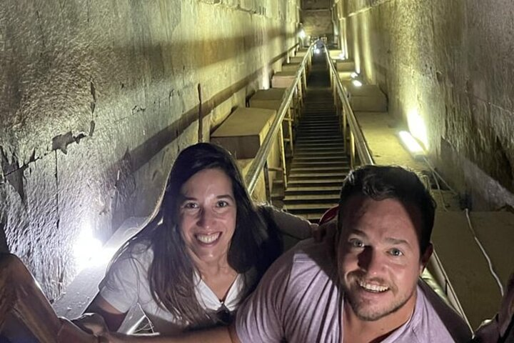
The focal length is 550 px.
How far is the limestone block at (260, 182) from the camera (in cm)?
449.6
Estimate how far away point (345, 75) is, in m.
11.83
